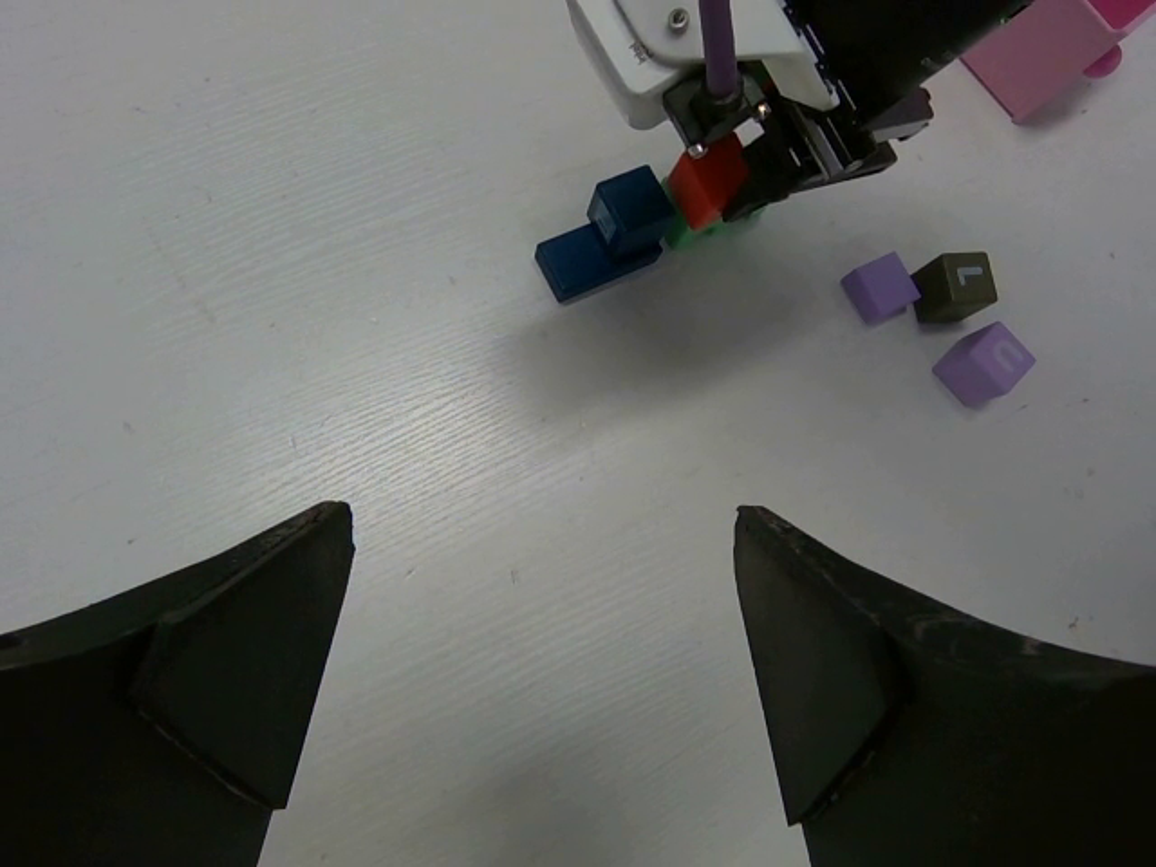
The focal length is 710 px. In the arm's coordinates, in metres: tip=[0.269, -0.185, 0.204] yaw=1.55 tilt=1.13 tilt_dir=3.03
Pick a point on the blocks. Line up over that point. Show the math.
Blocks: pixel (615, 226)
Going straight down, the gripper lands at: (478, 571)
Gap right in the picture ≈ 0.057 m
Gap up in the picture ≈ 0.160 m
Picture right, in the arm's axes = (cos(yaw), sin(yaw)) = (cos(1.55), sin(1.55)) = (0.021, 1.000)
Picture up, in the arm's axes = (-sin(yaw), cos(yaw)) = (-1.000, 0.021)
Move = gap right × picture right + gap up × picture up = 0.057 × (0.021, 1.000) + 0.160 × (-1.000, 0.021) = (-0.159, 0.060) m
Goal = tip + move = (0.269, -0.185) + (-0.159, 0.060) = (0.110, -0.125) m
Distance to move = √((-0.159)² + 0.060²) = 0.170 m
Lined up to begin with (within 0.02 m)? 0.170 ≥ 0.02, so no
